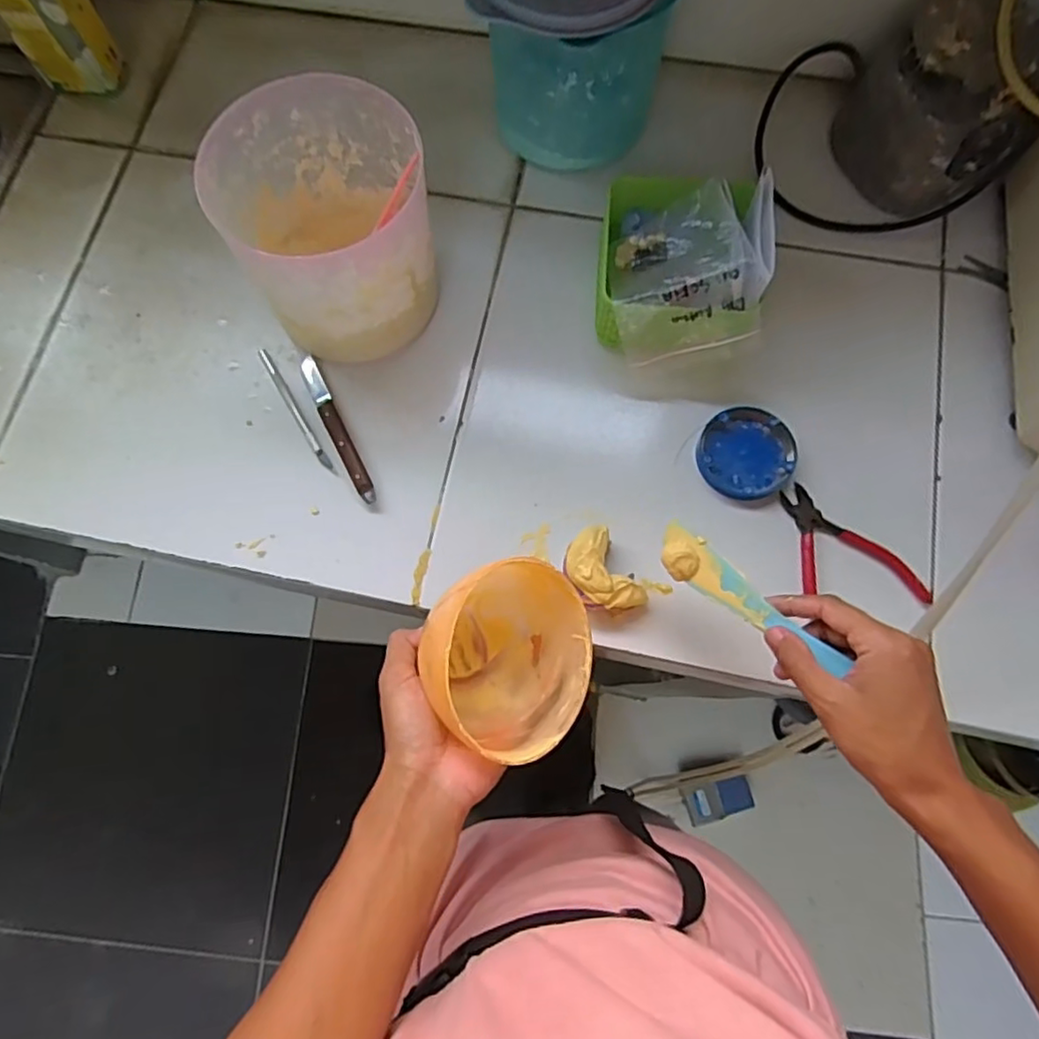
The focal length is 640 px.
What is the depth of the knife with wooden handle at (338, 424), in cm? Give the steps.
Edges: (304, 357), (371, 506)
Actual span parallel to the image plane ≈ 14.3 cm
Span in pixels = √((371 − 304)² + (506 − 357)²) = 163 px
Depth = focal length × actual span / span in pixels = 640 × 14.3 / 163 = 56.1 cm
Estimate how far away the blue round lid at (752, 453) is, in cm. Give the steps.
Edges: (694, 453), (798, 453)
Actual span parallel to the image plane ≈ 8.8 cm
Span in pixels = 798 − 694 = 104 px
Depth = focal length × actual span / span in pixels = 640 × 8.8 / 104 = 54.2 cm
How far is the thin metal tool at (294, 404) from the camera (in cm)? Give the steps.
Edges: (260, 349), (332, 473)
Actual span parallel to the image plane ≈ 12.8 cm
Span in pixels = √((332 − 260)² + (473 − 349)²) = 143 px
Depth = focal length × actual span / span in pixels = 640 × 12.8 / 143 = 57.3 cm
